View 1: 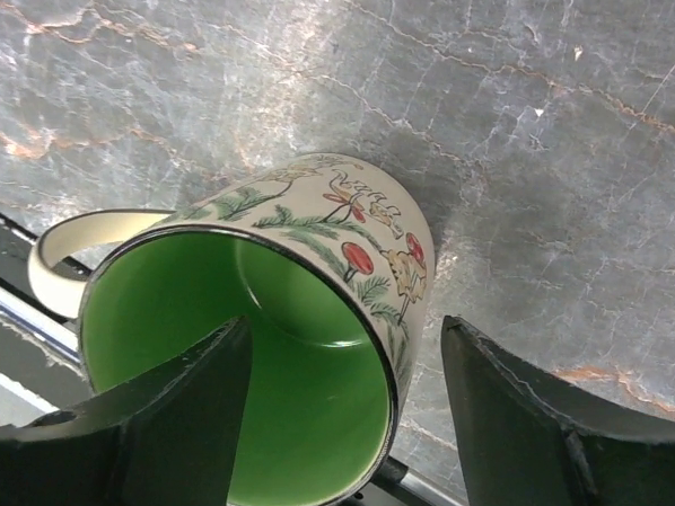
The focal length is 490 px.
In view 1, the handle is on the left.
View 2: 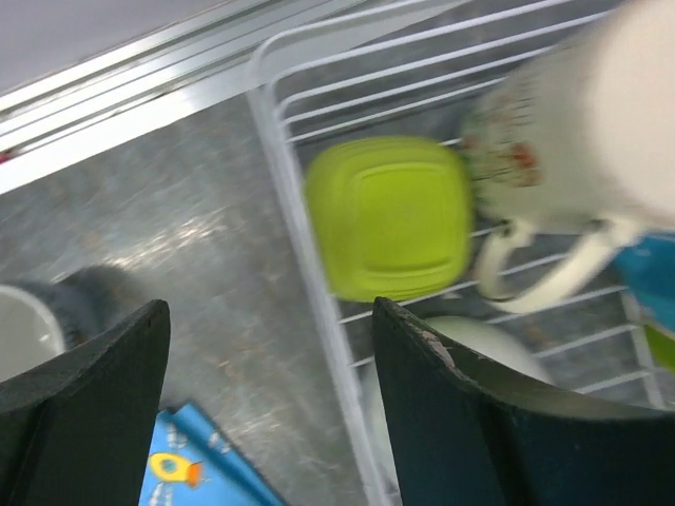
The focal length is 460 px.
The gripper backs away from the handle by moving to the left.
